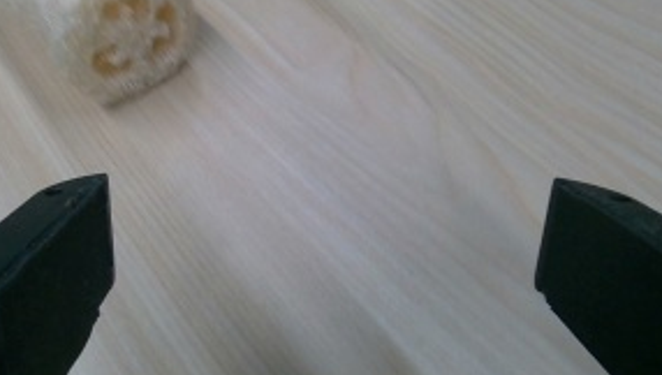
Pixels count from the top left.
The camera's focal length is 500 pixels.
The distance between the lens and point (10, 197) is fifteen centimetres.
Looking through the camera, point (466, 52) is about twenty centimetres away.
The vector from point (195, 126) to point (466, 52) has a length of eleven centimetres.
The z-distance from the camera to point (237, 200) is sixteen centimetres.
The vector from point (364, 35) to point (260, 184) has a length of eight centimetres.
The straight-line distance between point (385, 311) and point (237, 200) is six centimetres.
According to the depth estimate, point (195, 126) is seventeen centimetres from the camera.
